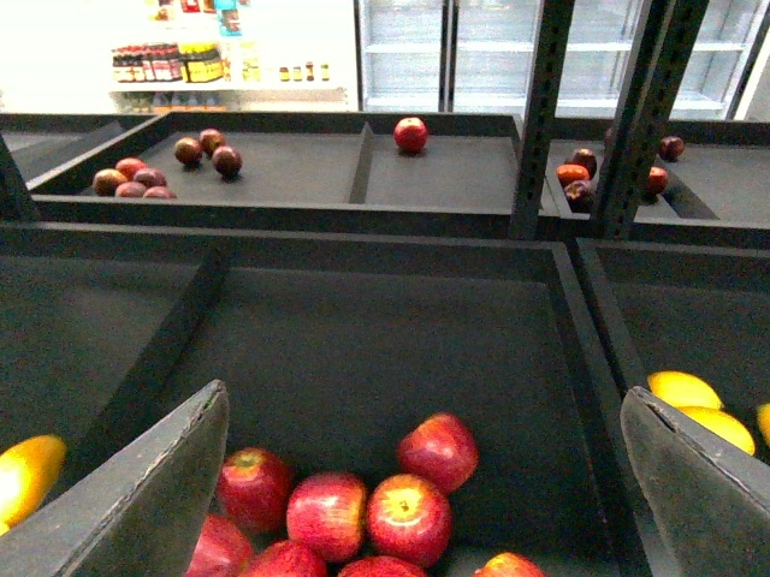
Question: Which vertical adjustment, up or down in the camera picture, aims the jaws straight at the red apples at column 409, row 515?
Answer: Down

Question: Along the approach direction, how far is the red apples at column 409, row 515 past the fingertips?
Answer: 19.7 cm

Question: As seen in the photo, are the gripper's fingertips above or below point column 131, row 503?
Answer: Above

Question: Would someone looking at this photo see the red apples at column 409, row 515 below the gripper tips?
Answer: Yes

